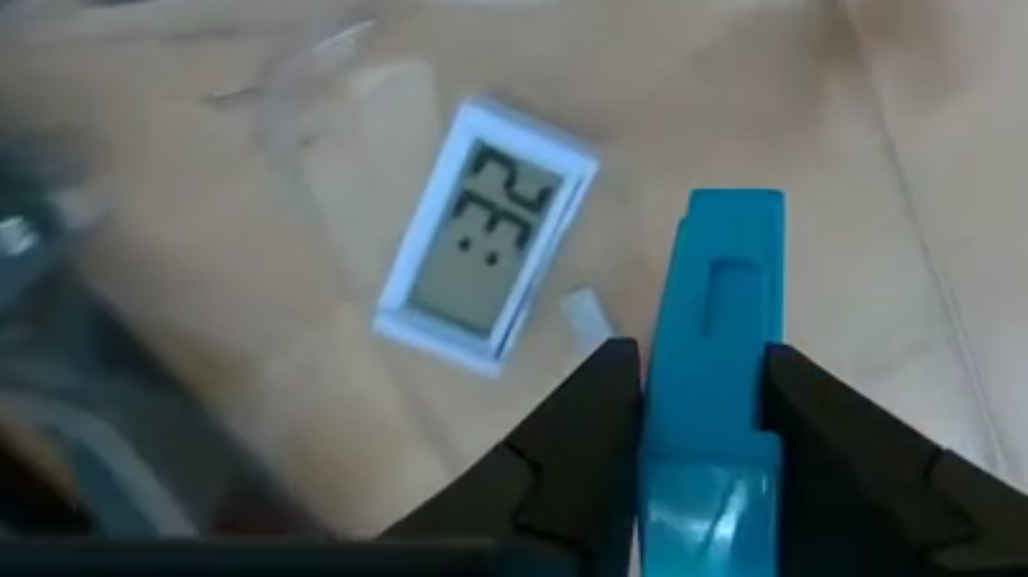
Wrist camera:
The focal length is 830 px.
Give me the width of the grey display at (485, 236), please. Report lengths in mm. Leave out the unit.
33
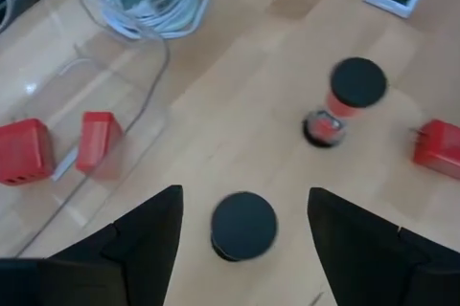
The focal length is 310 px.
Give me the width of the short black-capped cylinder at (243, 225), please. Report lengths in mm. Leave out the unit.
46
